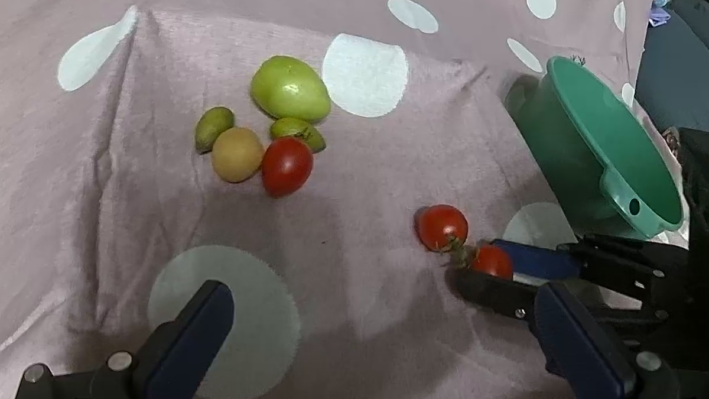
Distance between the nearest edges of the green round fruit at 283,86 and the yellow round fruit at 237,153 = 2.8 cm
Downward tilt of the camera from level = 51 degrees
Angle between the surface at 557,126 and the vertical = 12 degrees
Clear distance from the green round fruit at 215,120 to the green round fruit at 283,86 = 1.9 cm
